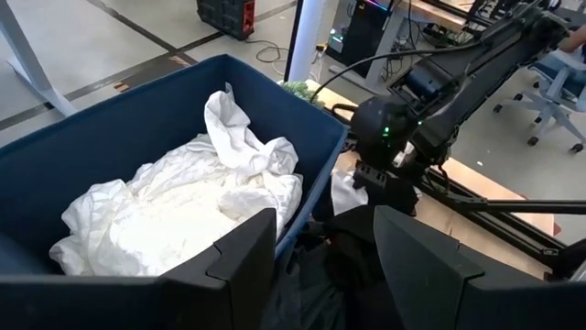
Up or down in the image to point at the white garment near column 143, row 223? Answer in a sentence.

In the camera picture, the jaws need to travel toward the white garment near column 143, row 223 by going down.

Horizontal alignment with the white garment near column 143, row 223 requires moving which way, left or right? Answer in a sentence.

Relative to my fingers, the white garment near column 143, row 223 is on my left.

